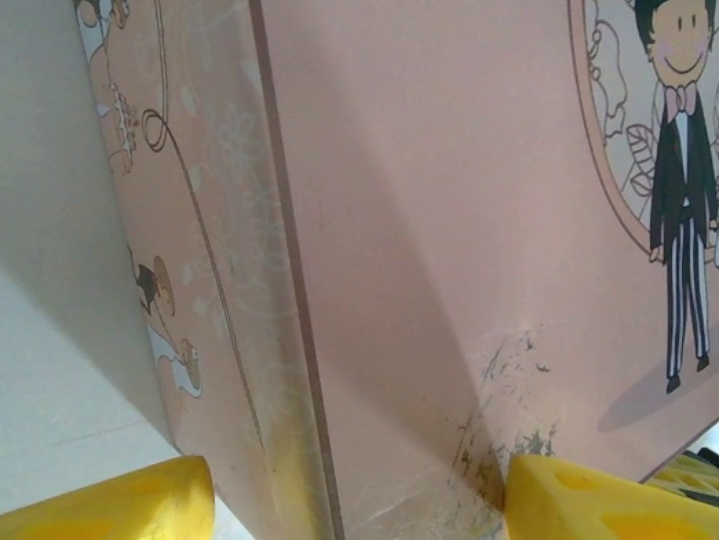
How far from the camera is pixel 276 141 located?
6.0 cm

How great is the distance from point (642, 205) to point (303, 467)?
8.3 centimetres

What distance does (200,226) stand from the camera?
0.265ft

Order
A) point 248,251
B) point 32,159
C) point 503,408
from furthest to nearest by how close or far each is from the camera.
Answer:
point 32,159, point 503,408, point 248,251

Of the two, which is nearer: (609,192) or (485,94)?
(485,94)

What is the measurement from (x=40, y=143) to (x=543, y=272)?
0.359 feet

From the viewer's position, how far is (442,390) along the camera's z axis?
0.262 ft

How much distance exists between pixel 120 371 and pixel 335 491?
3.34 inches

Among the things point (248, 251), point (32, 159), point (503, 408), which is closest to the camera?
point (248, 251)

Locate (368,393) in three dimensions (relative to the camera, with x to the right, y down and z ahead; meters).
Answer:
(0.001, 0.016, 0.072)

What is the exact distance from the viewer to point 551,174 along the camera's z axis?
0.292ft

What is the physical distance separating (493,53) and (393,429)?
0.055 metres

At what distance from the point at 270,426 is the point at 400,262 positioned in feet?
0.098

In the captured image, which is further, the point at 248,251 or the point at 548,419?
the point at 548,419

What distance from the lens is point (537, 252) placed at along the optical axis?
89mm

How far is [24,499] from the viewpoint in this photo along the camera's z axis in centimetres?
12.4

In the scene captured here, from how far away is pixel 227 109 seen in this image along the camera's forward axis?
0.207ft

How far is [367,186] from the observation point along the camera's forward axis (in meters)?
0.068

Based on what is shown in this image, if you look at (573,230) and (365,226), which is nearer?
(365,226)

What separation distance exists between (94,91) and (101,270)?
4.1cm

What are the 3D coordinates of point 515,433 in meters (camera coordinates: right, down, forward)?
(0.026, 0.028, 0.092)

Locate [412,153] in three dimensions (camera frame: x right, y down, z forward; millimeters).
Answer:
(7, -15, 72)

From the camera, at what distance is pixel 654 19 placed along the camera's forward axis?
103 mm
